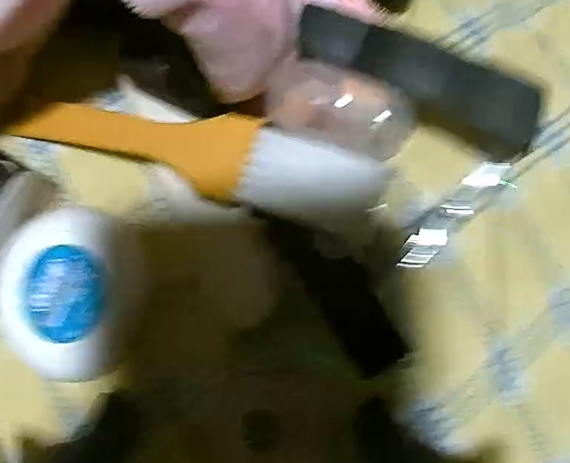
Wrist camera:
**Question:** What's the camera depth reading for the spot at pixel (x=86, y=346)?
**Answer:** I'd estimate 4.2 in.

**Question:** From the viewpoint of this shot, is the spot at pixel (x=194, y=259) under 10 in away? Reply YES or NO.
**Answer:** YES.

**Question:** What's the depth to the spot at pixel (x=208, y=399)?
**Answer:** Depth: 4.6 in.

**Question:** From the spot at pixel (x=31, y=405), how far is the spot at pixel (x=194, y=259)?
**Answer:** About 2.7 in.

**Question:** Are the camera and the spot at pixel (x=393, y=309) separated by more than 7.1 in? Reply YES or NO.
**Answer:** NO.

**Question:** For this image, is the spot at pixel (x=268, y=405) less than 2 in away from the camera? Reply YES or NO.
**Answer:** NO.

**Question:** At what distance from the camera does the spot at pixel (x=235, y=336) appear?
**Answer:** 4.8 in, roughly.

